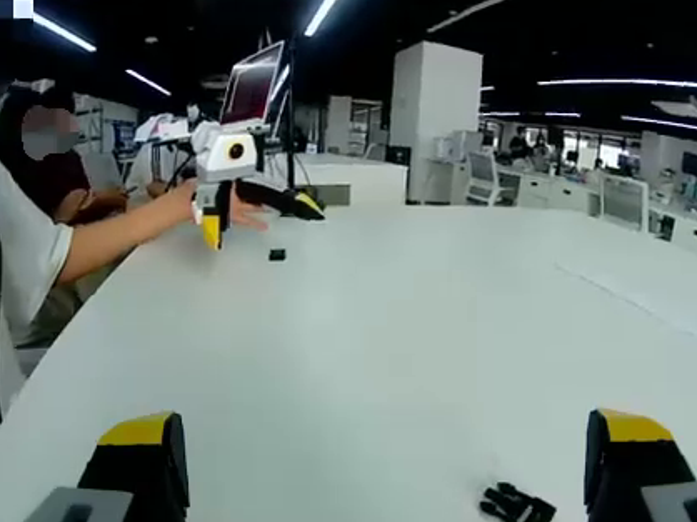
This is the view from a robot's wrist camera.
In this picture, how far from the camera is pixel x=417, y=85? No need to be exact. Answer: 4.61 m
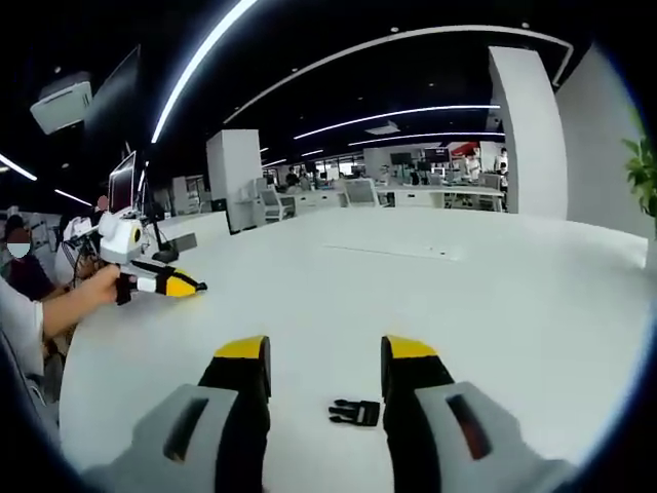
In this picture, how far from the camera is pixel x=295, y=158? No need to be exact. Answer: 5.27 m
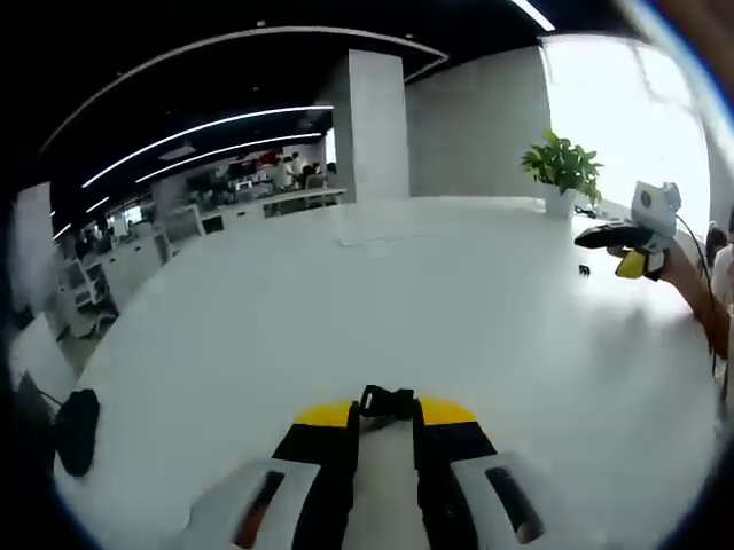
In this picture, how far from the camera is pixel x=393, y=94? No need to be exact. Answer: 2.30 m
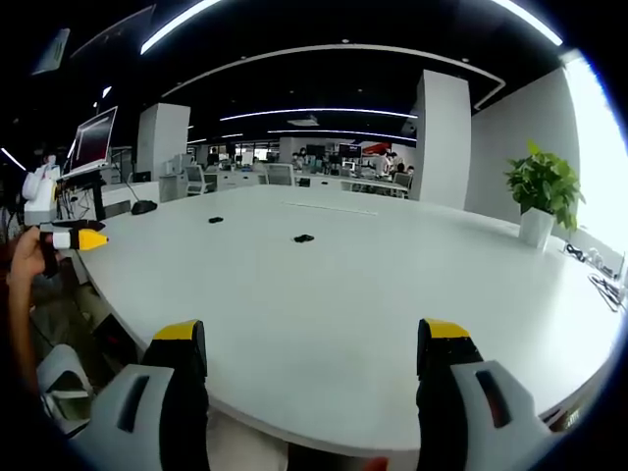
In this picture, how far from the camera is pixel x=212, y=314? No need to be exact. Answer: 0.16 m
